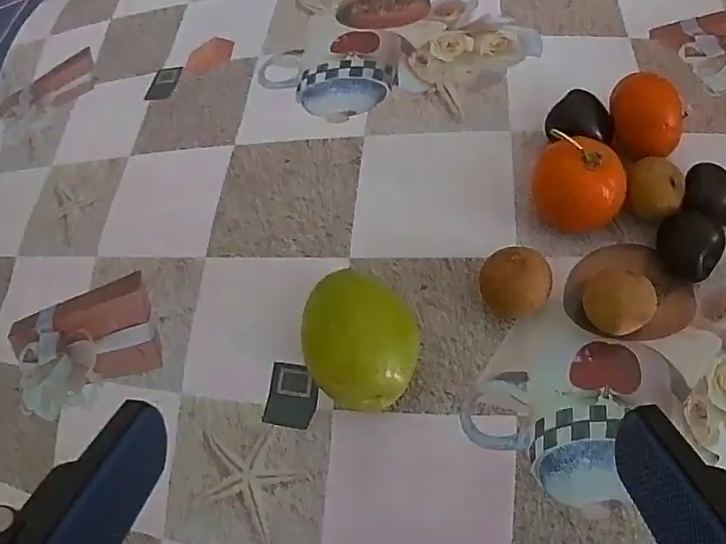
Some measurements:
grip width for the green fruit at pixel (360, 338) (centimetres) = 4.0
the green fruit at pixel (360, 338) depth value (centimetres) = 16.7
